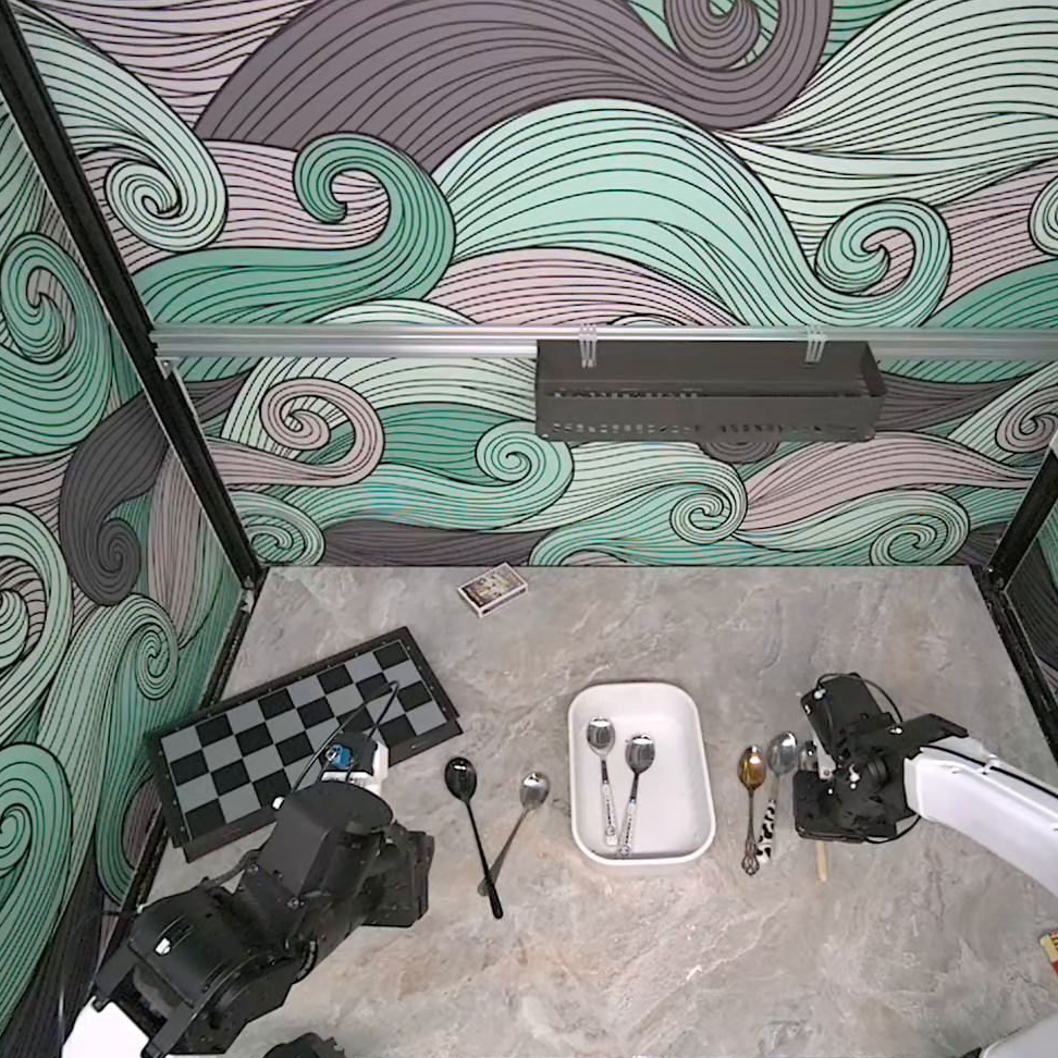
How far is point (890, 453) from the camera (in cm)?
111.9
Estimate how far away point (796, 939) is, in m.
0.874
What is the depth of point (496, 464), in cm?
114.5
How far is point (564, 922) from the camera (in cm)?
88.5
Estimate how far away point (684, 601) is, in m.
1.210
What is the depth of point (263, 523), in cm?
121.2
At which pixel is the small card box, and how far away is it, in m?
(489, 590), 1.191 m
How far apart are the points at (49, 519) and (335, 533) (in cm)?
43.9
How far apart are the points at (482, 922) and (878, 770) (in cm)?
47.4
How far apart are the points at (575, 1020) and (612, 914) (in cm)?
11.8
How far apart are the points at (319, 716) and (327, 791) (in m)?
0.525
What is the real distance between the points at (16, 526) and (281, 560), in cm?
49.4
